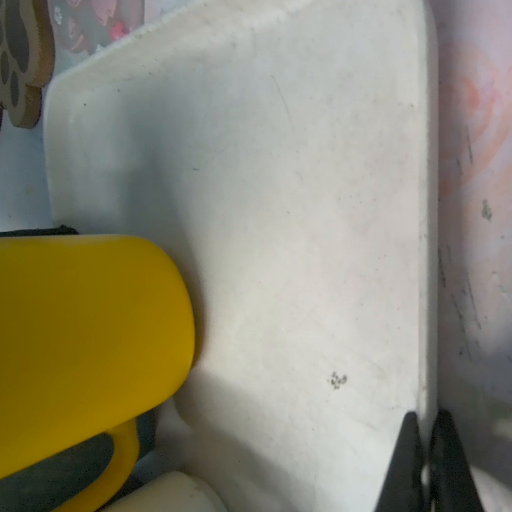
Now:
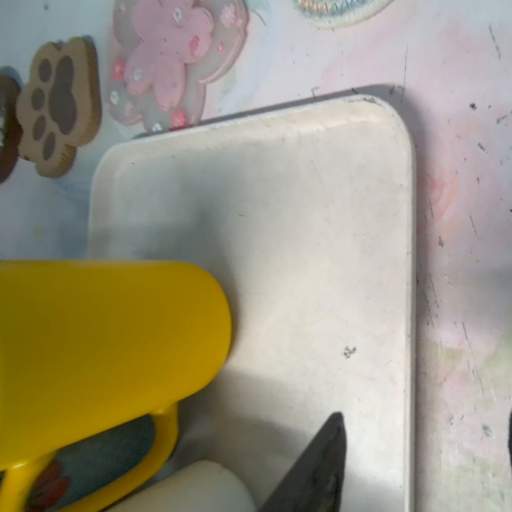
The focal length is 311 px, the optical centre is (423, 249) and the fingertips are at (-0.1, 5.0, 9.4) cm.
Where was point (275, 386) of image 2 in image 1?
[251, 406]
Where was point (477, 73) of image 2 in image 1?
out of view
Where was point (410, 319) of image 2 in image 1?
[427, 347]
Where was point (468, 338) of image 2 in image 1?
out of view
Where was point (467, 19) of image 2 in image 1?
out of view
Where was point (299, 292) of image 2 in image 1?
[269, 284]
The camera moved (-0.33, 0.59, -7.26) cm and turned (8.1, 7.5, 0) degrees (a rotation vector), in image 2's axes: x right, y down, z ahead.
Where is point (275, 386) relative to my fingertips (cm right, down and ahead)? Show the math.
In image 1: (251, 406)
Lens distortion: small
With the camera's turn undone = (251, 406) rotated by (-8.1, -7.5, 0) degrees = (173, 485)
Disparity in x = 173 - 275 = -102 px
Pixels from centre = 173 - 423 = -250 px
Depth = (focal length * move right - pixels from centre * move ahead) / disparity = (311 * (-0.33) - (-250) * (-7.26)) / (-102) = (-102.63 - 1815) / (-102) = -1917.63 / (-102) = 18.8 cm
Right of the camera ≈ -9.0 cm
Down from the camera ≈ 7.7 cm
From the fingertips = (right, down, depth) - fingertips = (-9.0, 7.7, 18.8) - (-0.1, 5.0, 9.4) = (-8.9, 2.7, 9.4) cm
Between the fingers? no
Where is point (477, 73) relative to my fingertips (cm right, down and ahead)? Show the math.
In image 1: out of view, so can't triangulate
Depth ≈ 15.6 cm
Right of the camera ≈ 2.7 cm
Down from the camera ≈ -8.3 cm
From the fingertips = (right, down, depth) - fingertips = (2.7, -8.3, 15.6) - (-0.1, 5.0, 9.4) = (2.8, -13.3, 6.2) cm
Between the fingers? no
